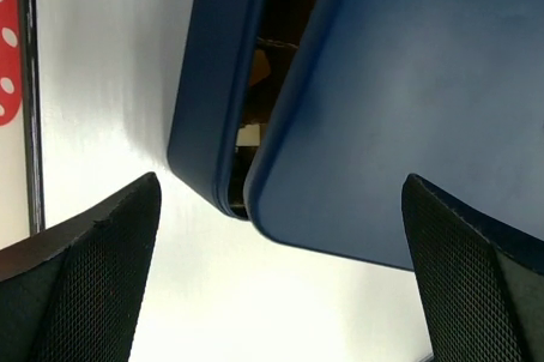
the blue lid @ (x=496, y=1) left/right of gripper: Right.
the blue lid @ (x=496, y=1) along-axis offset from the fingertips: 0.064m.
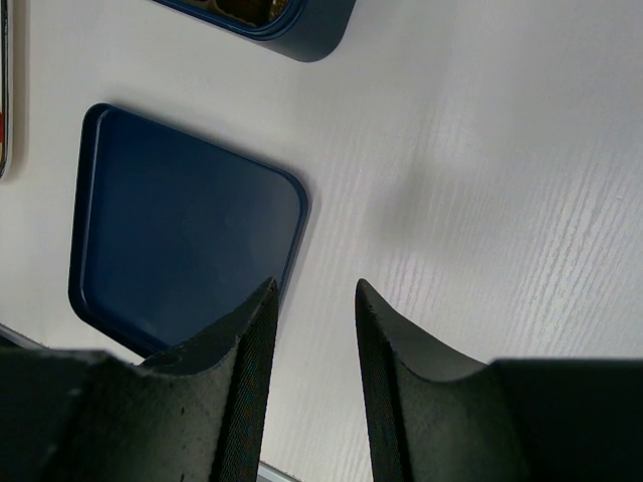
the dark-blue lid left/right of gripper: Left.
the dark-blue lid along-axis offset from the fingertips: 0.109m.
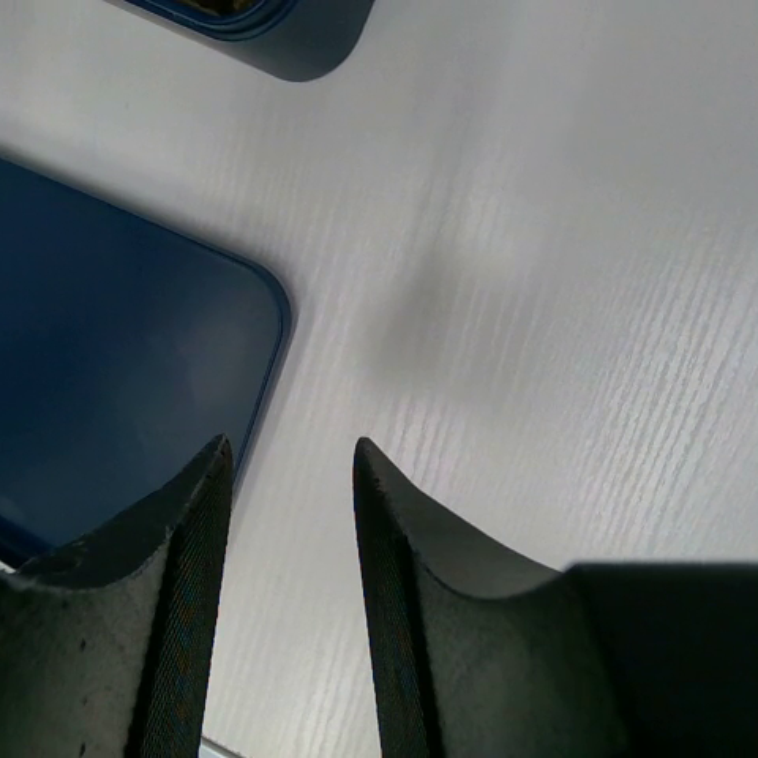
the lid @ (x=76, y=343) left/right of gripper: Left.
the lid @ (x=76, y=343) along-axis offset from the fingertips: 0.101m.
